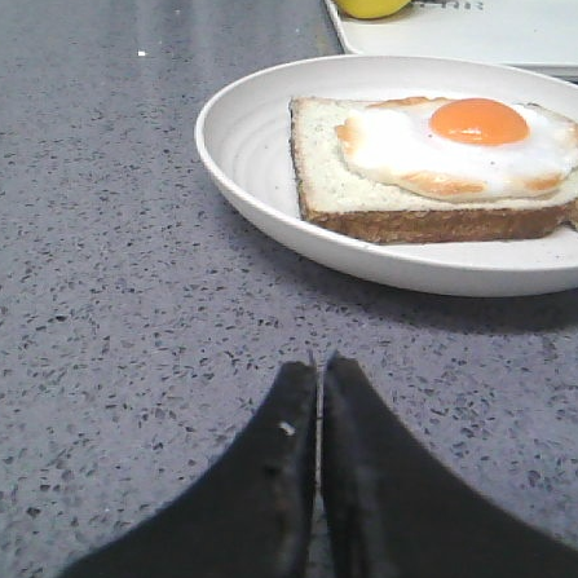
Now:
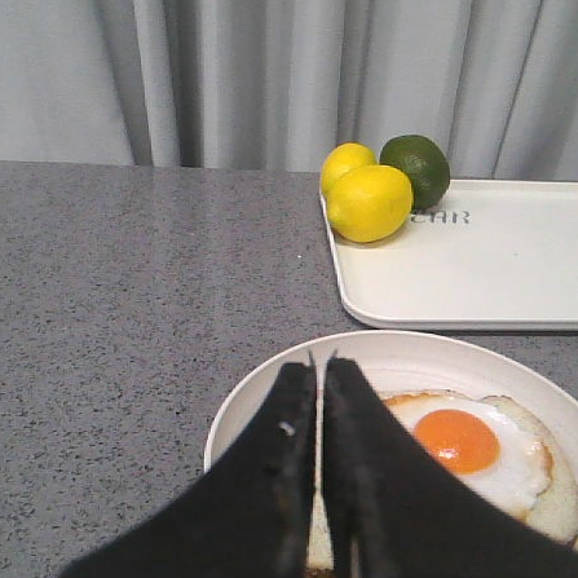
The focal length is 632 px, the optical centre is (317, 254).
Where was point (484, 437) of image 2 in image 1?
[511, 121]
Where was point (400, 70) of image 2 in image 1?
out of view
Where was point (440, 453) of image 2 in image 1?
[462, 132]
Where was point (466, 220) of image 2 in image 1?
[480, 7]
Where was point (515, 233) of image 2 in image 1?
[534, 17]
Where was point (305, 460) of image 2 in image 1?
on the gripper
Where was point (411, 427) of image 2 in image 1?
[429, 118]
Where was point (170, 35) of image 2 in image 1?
out of view
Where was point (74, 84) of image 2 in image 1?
out of view
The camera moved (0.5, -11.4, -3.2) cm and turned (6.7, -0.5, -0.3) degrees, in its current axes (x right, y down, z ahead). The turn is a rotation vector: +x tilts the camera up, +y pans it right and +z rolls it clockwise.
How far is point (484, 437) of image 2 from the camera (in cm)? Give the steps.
Same point in image 1: (511, 121)
Lens distortion: small
Corrected for the turn = (511, 121) rotated by (-6.7, 0.5, 0.3) degrees = (514, 197)
Parallax in y = 197 - 437 = -240 px
Pixels from centre = 197 - 254 = -57 px
Depth = (focal length × move down - pixels from centre × move ahead) / parallax = (632 × (-11.4) - (-57) × (-3.2)) / (-240) = (-7204.8 - 182.4) / (-240) = -7387.2 / (-240) = 30.8 cm
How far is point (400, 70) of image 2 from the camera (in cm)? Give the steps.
Same point in image 1: out of view, so can't triangulate
Depth ≈ 67.8 cm
